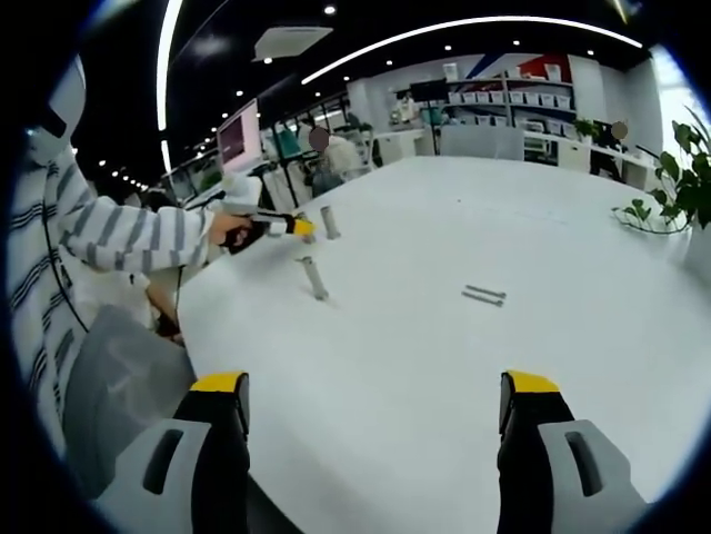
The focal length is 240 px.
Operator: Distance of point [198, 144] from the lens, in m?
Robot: Roughly 3.752 m from the viewpoint.
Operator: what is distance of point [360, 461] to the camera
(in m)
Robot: I'd say 0.140 m.
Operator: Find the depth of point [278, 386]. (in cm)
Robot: Roughly 21.3 cm.
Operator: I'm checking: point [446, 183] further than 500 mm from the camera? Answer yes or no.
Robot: yes
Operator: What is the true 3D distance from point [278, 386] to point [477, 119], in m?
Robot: Looks like 5.270 m.
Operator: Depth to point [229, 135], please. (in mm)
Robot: Roughly 709 mm.
